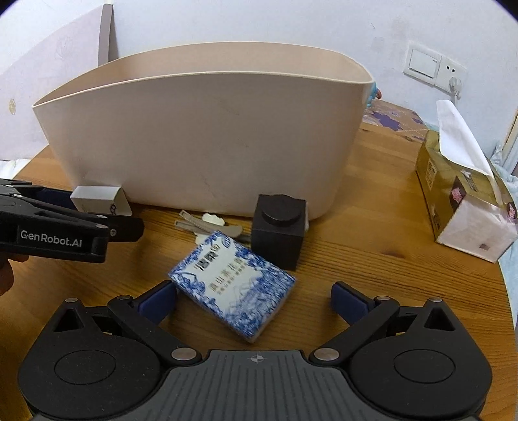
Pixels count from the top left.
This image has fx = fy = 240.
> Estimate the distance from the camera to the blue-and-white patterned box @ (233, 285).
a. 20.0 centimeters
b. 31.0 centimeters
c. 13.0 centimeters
c. 13.0 centimeters
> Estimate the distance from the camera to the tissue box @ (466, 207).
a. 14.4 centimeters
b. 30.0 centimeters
a. 14.4 centimeters
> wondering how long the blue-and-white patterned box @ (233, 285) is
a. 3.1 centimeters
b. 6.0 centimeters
b. 6.0 centimeters
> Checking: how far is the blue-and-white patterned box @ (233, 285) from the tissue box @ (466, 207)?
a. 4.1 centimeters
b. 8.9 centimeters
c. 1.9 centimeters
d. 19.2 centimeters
d. 19.2 centimeters
